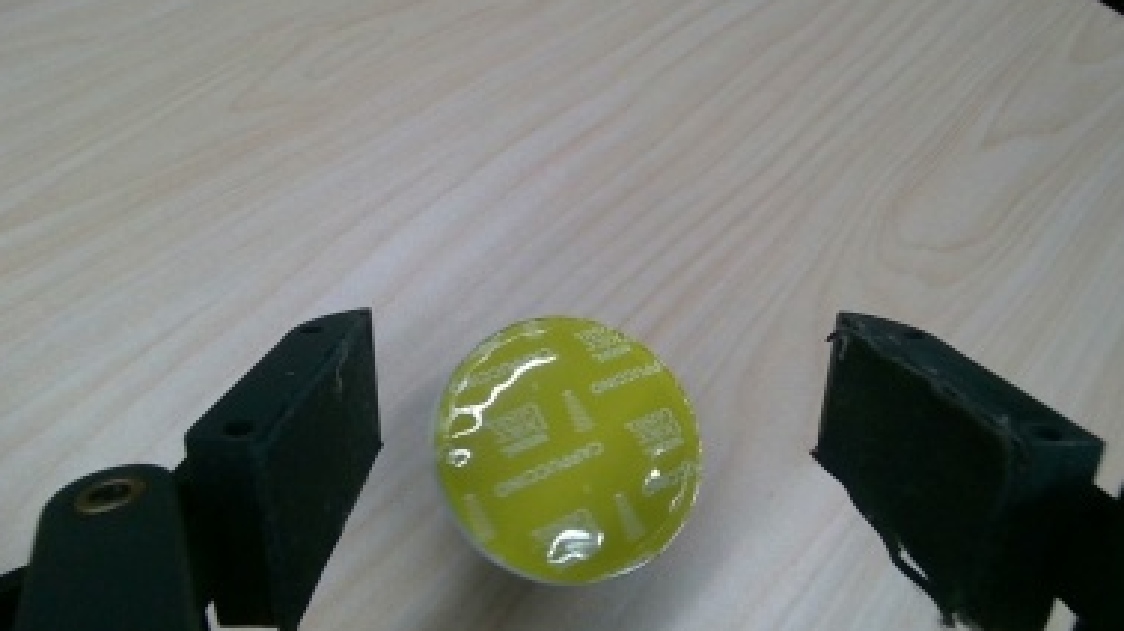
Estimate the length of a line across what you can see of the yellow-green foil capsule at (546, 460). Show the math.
Physical size ≈ 4.9 cm
Edge pixels: (452, 508), (681, 394)
Size in pixels = sqrt((681 - 452)^2 + (508 - 394)^2) = 256 px
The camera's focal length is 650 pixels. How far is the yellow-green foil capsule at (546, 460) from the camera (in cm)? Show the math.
Distance = focal length * physical size / size in pixels = 650 * 4.9 / 256 = 12.4 cm
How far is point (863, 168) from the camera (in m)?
0.222
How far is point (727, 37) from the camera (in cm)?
24.4
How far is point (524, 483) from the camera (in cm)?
11.6
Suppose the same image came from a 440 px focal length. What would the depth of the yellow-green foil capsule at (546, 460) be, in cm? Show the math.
Distance = focal length * physical size / size in pixels = 440 * 4.9 / 256 = 8.4 cm
